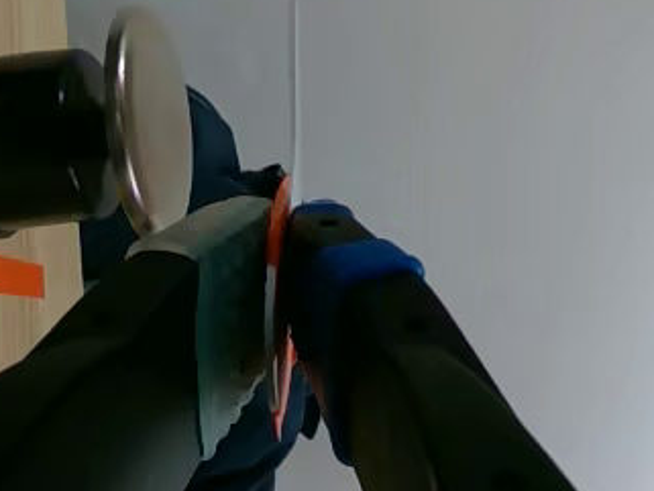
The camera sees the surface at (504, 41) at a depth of 99.3 centimeters.
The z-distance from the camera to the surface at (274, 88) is 103.2 centimeters.
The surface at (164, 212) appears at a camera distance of 16.9 centimeters.
